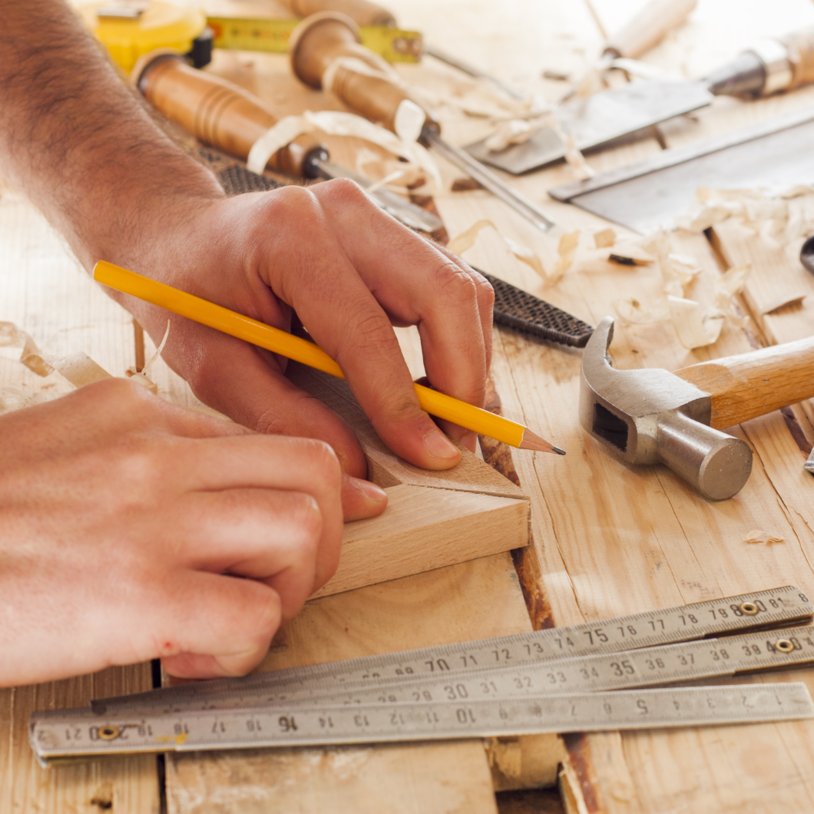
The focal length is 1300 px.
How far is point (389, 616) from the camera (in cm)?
40.1
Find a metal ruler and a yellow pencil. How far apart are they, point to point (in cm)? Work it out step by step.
Metal ruler: pixel (507, 649), depth ≈ 38.4 cm
Yellow pencil: pixel (306, 352), depth ≈ 45.1 cm
Offset in the image plane ≈ 11.1 cm
Depth offset = 45.1 - 38.4 = 6.7 cm
Straight-line distance = sqrt(offset in the image plane^2 + depth offset^2) = sqrt(11.1^2 + 6.7^2) = 13.0 cm
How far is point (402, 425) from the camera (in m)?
0.430
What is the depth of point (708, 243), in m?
0.590
